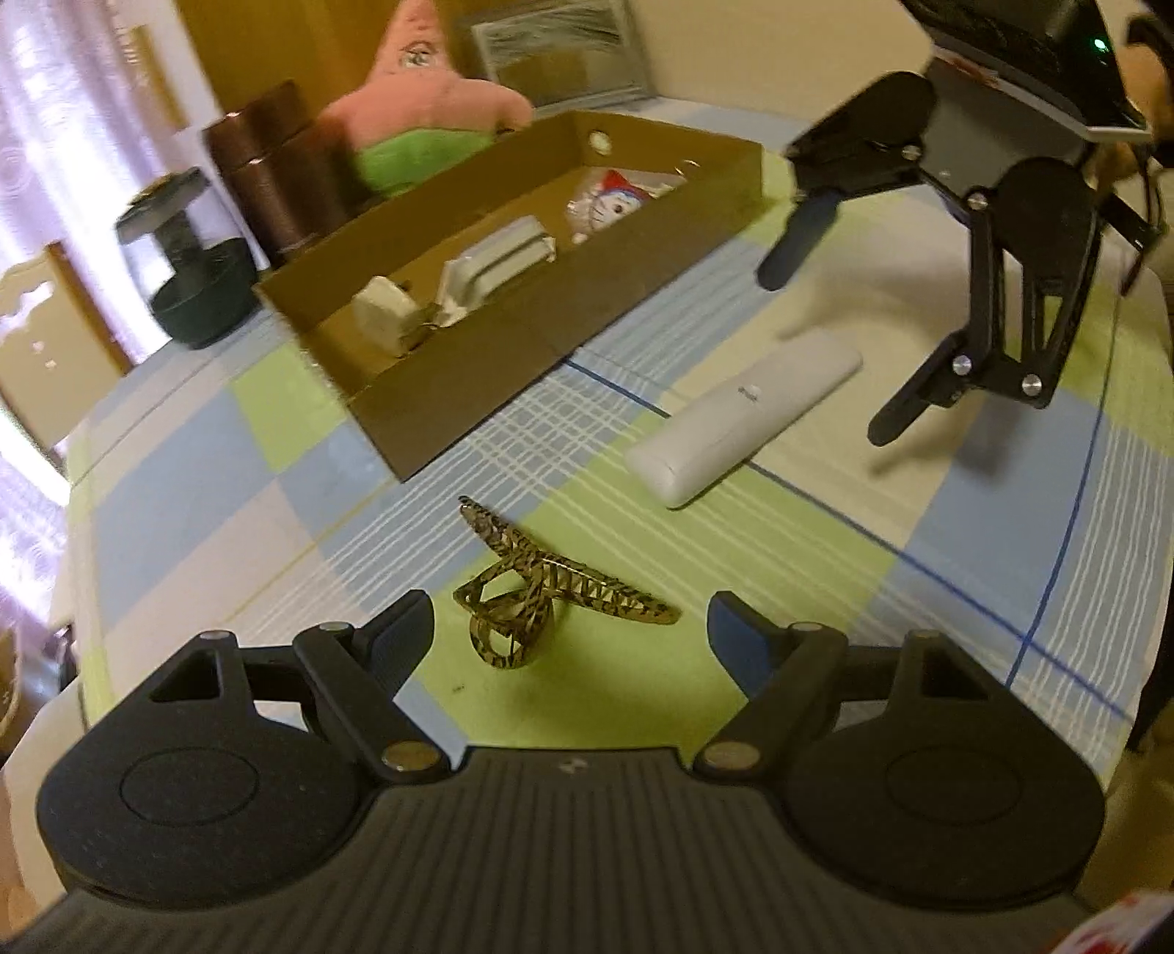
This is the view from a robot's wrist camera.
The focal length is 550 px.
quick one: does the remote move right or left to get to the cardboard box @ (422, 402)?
left
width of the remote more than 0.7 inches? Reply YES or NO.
YES
